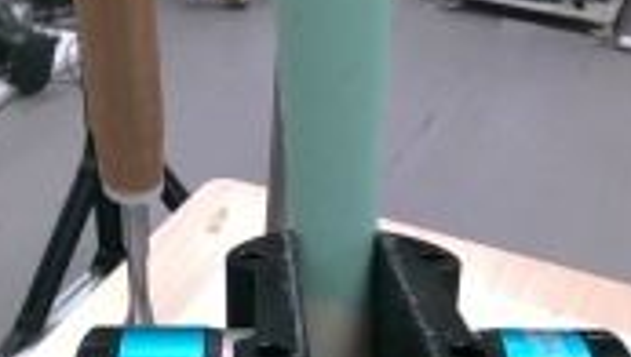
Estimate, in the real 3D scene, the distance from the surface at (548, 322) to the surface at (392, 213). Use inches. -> 51.6
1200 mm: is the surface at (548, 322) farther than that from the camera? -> no
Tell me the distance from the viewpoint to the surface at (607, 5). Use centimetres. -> 323.1
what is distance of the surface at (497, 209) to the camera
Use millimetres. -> 1974
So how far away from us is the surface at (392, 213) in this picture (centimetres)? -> 192.3
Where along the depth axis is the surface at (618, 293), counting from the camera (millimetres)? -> 677
